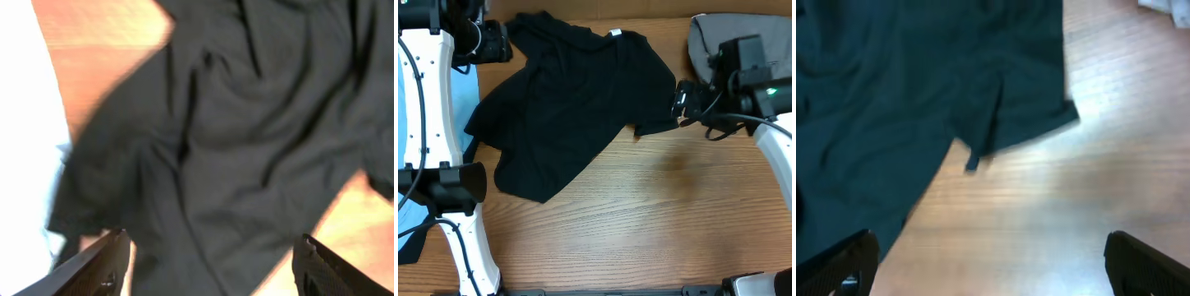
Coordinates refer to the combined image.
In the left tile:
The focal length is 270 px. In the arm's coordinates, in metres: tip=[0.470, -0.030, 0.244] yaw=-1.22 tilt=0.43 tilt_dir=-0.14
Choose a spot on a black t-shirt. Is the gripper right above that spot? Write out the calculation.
Black t-shirt: pixel (261, 140)
Where the gripper would land: (170, 160)
Gap right in the image ≈ 0.122 m
Gap up in the image ≈ 0.024 m
Image right, in the arm's axes = (cos(yaw), sin(yaw)) = (cos(-1.22), sin(-1.22)) = (0.344, -0.939)
Image up, in the arm's axes = (-sin(yaw), cos(yaw)) = (0.939, 0.344)
Move = gap right × image right + gap up × image up = 0.122 × (0.344, -0.939) + 0.024 × (0.939, 0.344) = (0.065, -0.106) m
Goal = tip + move = (0.470, -0.030) + (0.065, -0.106) = (0.535, -0.136) m
Length of the move = √(0.065² + (-0.106)²) = 0.124 m
Lined up (within 0.02 m)? 0.124 ≥ 0.02, so no
